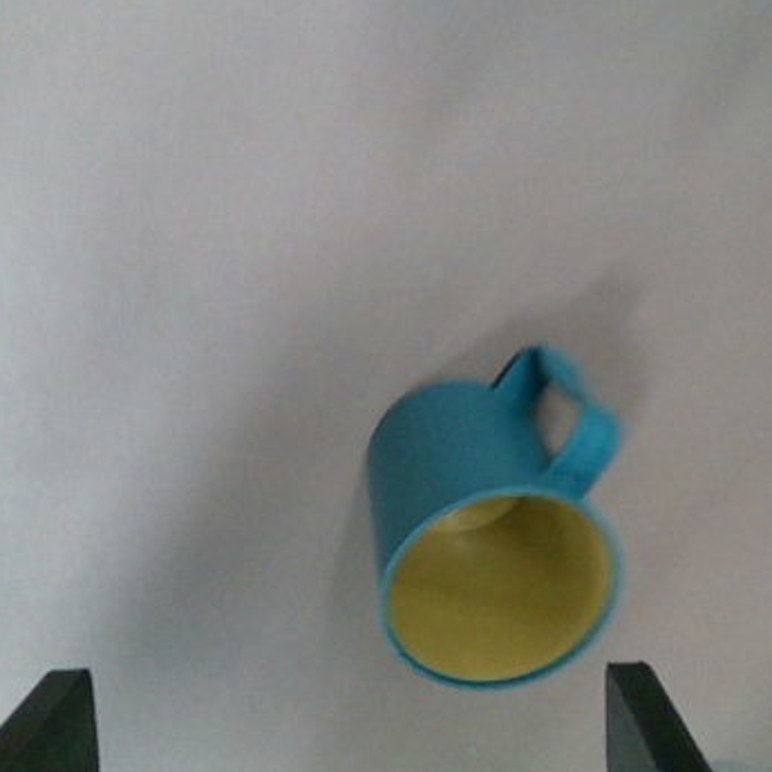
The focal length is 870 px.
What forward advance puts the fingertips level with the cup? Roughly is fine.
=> It's 18 centimetres.
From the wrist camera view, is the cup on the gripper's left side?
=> no
